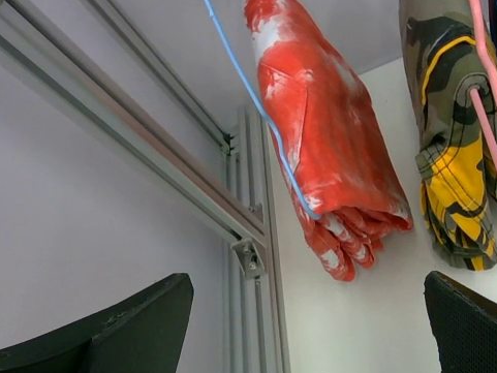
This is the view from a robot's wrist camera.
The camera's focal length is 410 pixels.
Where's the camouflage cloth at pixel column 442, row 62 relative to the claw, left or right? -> right
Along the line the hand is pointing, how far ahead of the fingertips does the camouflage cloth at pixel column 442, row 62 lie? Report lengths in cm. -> 17.5
